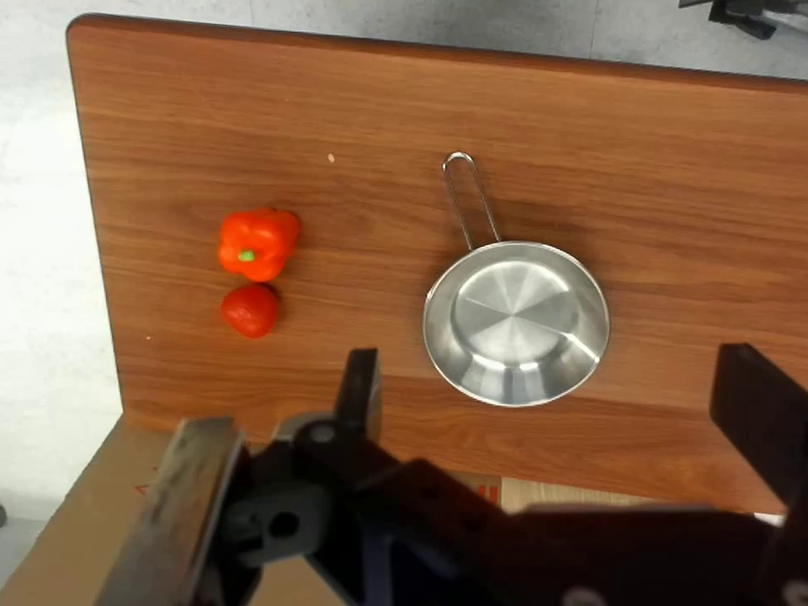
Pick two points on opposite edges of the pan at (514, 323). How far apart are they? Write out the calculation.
Real size ≈ 11.9 cm
Opposite edges: (429, 357), (540, 243)
Apparent size = √((540 - 429)² + (357 - 243)²) = 159 px
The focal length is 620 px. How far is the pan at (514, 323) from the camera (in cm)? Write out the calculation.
Distance from the camera = focal length · real size / apparent size = 620 · 11.9 / 159 = 46.4 cm
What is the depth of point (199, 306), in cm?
50.2
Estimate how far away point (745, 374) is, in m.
0.145
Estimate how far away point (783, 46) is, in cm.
102.3
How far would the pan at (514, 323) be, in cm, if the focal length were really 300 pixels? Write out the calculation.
Distance from the camera = focal length · real size / apparent size = 300 · 11.9 / 159 = 22.5 cm
